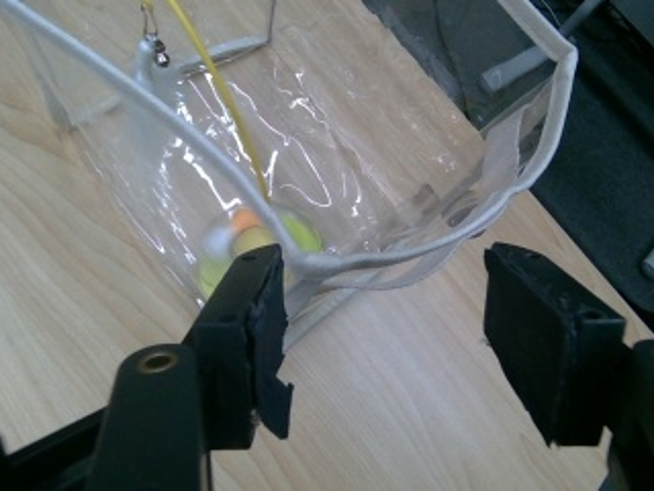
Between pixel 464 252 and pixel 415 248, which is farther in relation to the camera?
pixel 464 252

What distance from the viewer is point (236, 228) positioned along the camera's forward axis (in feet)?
1.056

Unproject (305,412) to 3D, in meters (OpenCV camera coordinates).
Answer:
(-0.015, 0.123, 0.329)

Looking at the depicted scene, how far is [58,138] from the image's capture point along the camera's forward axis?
35.0 centimetres

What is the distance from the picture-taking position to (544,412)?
0.075m

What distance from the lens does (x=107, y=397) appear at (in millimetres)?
301

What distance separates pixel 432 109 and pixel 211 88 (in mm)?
220

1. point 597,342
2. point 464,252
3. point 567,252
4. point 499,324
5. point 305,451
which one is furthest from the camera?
point 567,252

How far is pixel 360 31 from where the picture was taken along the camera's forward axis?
1.528ft

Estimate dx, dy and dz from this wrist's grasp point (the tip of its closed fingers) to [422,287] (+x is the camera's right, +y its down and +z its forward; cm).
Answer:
(6.9, 3.0, 27.5)

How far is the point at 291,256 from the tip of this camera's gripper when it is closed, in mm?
33

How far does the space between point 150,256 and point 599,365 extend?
32.1 centimetres

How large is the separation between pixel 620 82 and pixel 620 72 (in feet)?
0.163

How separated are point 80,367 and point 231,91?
254mm

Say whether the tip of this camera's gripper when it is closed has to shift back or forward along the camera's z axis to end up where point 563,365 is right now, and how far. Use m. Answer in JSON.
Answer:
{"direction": "back", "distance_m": 0.043}

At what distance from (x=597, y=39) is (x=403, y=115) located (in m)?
1.636

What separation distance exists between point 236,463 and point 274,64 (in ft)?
1.123

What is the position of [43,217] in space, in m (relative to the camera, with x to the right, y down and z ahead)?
(-0.203, -0.020, 0.328)

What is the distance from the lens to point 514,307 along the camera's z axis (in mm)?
85

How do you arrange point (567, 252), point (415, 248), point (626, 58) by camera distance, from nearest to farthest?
point (415, 248) → point (567, 252) → point (626, 58)

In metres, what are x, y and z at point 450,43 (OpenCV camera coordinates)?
(0.394, -0.641, 1.389)

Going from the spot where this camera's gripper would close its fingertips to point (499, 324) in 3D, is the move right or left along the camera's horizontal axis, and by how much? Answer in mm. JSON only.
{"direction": "right", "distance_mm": 22}

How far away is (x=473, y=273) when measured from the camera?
0.404 metres

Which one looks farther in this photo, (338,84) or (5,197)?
(338,84)

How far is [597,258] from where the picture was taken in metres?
1.274

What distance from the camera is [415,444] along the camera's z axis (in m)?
0.341

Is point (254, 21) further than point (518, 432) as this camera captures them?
Yes
